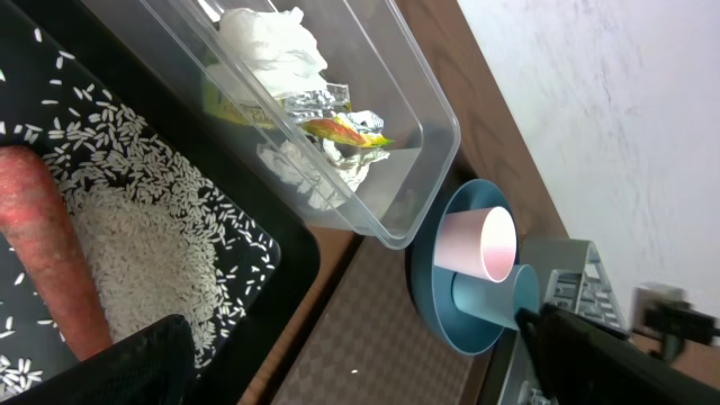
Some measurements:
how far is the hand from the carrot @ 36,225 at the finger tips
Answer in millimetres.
approx. 177 millimetres
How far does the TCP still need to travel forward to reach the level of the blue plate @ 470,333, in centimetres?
approx. 25.9 centimetres
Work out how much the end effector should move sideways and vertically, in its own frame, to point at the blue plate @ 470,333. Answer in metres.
0.132 metres right; 0.266 metres down
